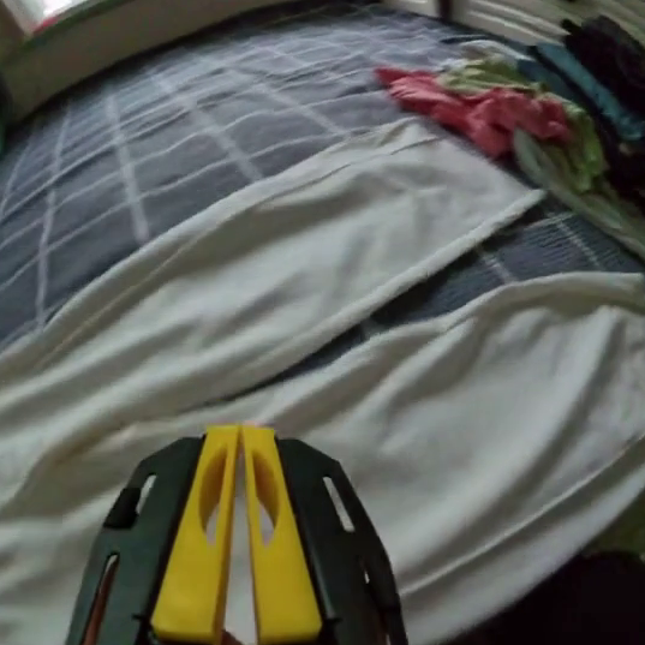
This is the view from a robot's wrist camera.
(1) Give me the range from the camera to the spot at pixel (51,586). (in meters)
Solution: I'd say 0.169 meters.
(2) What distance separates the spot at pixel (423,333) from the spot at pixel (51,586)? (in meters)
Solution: Looks like 0.429 meters.
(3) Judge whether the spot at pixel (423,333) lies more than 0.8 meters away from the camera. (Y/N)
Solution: N
